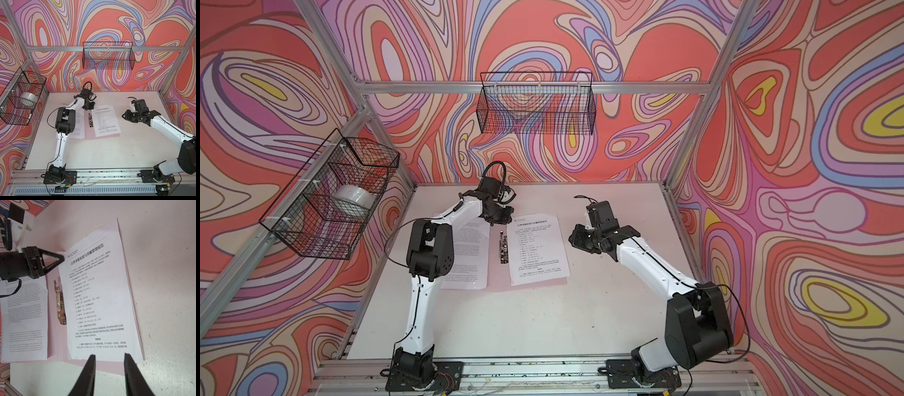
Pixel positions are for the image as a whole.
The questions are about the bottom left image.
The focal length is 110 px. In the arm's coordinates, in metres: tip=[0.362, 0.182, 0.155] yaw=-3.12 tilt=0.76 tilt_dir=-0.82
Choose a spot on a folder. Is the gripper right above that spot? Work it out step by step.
Folder: at (52, 344)
Where the gripper would land: (146, 330)
Error right in the image: about -0.313 m
Error up in the image: about -0.077 m
Image right, in the arm's axes = (cos(yaw), sin(yaw)) = (cos(-3.12), sin(-3.12)) = (-1.000, -0.022)
Image up, in the arm's axes = (-sin(yaw), cos(yaw)) = (0.022, -1.000)
Move = error right * image right + error up * image up = -0.313 * (-1.000, -0.022) + (-0.077) * (0.022, -1.000) = (0.311, 0.084) m
Target = tip + move = (0.362, 0.182) + (0.311, 0.084) = (0.673, 0.266) m
Length of the move = sqrt(0.311^2 + 0.084^2) = 0.322 m
Lined up (within 0.02 m)? 0.322 >= 0.02, so no
